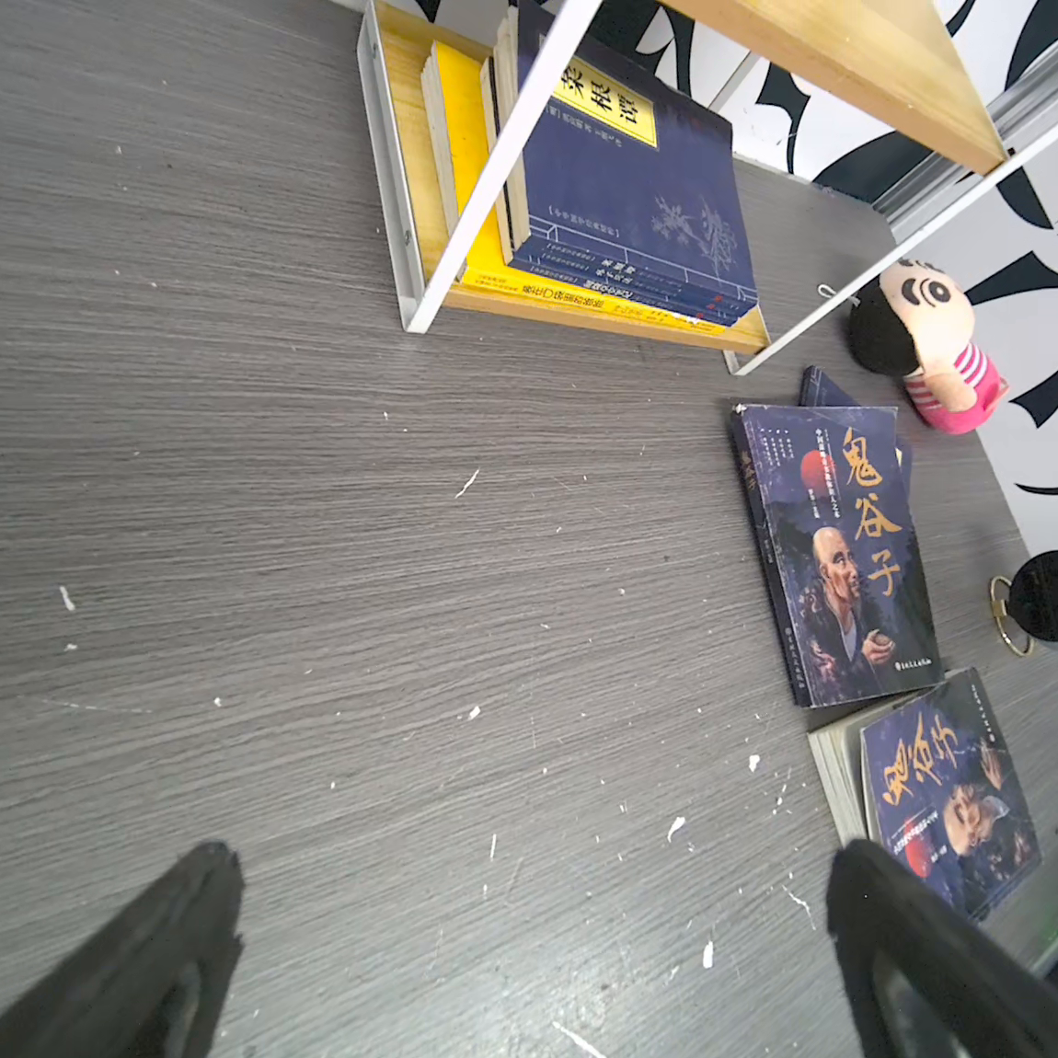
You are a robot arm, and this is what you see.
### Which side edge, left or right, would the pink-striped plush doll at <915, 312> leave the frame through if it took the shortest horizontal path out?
right

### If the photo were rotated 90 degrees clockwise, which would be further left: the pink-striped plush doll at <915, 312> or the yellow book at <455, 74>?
the pink-striped plush doll

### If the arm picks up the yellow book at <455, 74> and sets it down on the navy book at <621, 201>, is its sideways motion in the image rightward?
yes

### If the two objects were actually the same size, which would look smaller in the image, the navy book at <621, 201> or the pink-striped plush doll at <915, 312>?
the pink-striped plush doll

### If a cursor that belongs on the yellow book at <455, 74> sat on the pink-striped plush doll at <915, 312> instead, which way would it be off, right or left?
right

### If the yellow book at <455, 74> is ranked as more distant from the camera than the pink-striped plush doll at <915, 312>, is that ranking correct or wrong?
wrong

